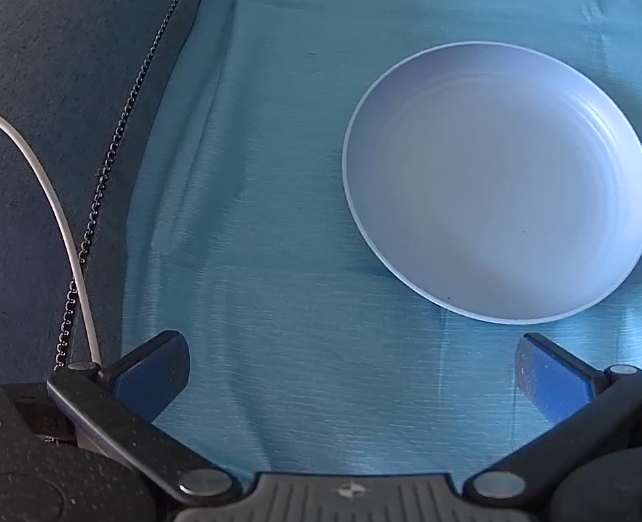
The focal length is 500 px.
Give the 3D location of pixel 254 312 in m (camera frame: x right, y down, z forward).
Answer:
(-0.038, 0.029, 0.285)

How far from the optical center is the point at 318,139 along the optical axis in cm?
32.3

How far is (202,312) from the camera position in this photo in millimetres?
285

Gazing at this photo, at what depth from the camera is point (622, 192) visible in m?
0.276

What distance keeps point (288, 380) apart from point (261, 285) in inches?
2.27

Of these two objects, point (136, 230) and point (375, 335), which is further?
point (136, 230)

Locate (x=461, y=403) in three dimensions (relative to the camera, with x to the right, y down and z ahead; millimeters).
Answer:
(75, 78, 258)

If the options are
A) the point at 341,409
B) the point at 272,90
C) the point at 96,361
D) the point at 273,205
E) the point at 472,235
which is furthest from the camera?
the point at 272,90

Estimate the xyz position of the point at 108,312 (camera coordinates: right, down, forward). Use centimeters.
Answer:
(-12.6, 3.2, 27.8)

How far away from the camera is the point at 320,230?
0.302 metres

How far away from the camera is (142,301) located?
27.9cm

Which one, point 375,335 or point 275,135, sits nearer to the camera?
point 375,335

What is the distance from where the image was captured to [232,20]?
0.364m

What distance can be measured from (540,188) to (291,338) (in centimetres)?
17.6

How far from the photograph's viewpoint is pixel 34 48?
229 mm

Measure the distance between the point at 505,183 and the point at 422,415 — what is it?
0.485 ft

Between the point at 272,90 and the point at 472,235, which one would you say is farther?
the point at 272,90

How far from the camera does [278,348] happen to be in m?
0.276

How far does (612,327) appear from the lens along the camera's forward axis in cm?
26.0

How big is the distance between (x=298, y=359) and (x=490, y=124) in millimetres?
191

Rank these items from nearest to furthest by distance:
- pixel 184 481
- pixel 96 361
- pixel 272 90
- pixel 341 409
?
pixel 184 481
pixel 96 361
pixel 341 409
pixel 272 90

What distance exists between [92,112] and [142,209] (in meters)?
0.071

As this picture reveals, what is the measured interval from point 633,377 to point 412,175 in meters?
0.224
